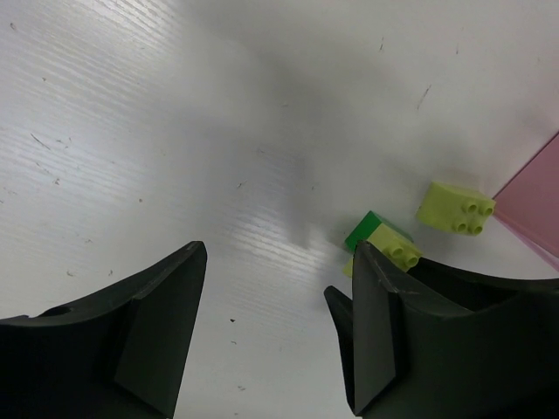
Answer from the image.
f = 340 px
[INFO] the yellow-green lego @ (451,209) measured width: 3.4 cm
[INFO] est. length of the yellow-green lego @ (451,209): 5.0 cm
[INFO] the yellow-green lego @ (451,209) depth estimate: 25.3 cm
